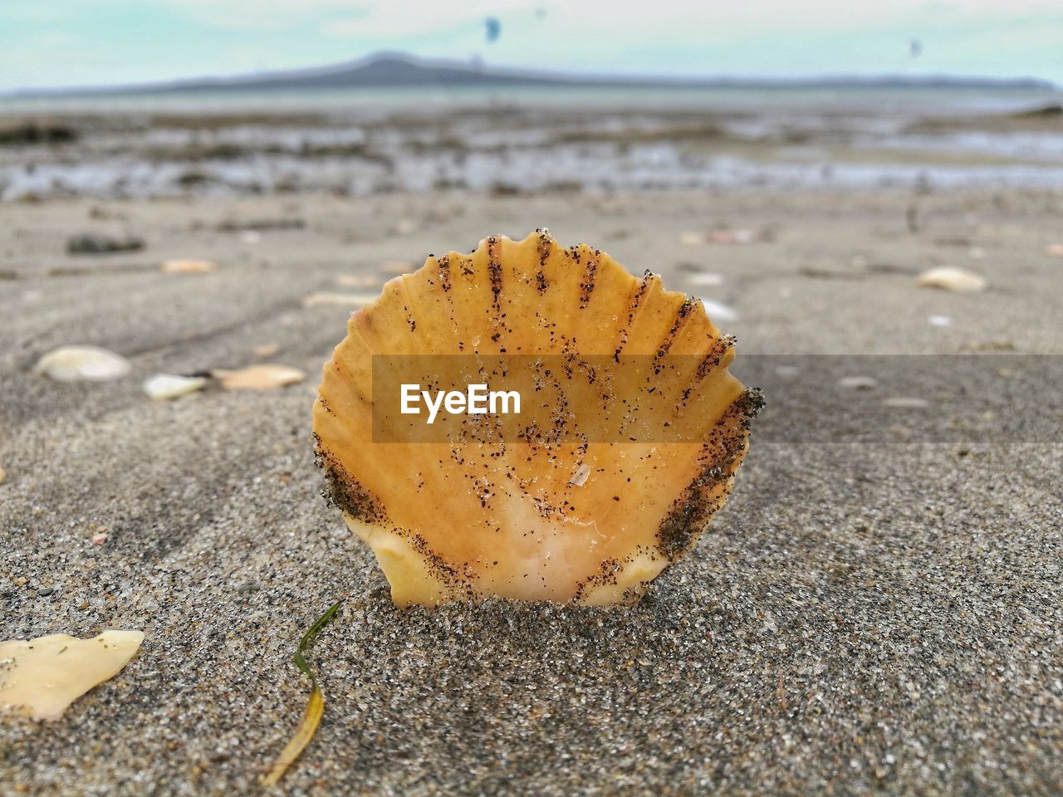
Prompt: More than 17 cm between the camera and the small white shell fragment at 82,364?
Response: Yes.

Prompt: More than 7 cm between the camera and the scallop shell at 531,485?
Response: Yes.

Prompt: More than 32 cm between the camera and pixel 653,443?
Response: No.

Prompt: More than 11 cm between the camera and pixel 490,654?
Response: Yes.

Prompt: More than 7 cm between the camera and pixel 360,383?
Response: Yes.

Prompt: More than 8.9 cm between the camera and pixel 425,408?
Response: Yes.

